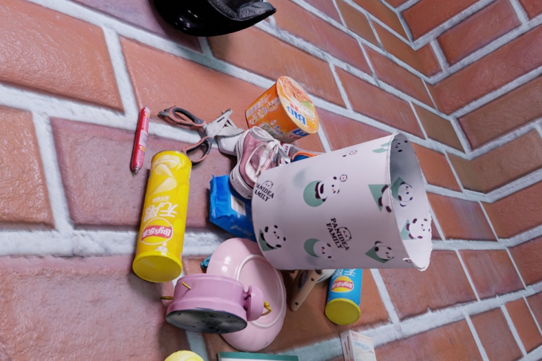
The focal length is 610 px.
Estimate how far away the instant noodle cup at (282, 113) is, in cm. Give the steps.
Edge pixels: (270, 86), (315, 133)
Actual span ≈ 14.8 cm
Apparent span = sqrt((315 - 270)^2 + (133 - 86)^2) = 65 px
Depth = focal length * actual span / apparent span = 610 * 14.8 / 65 = 138.9 cm
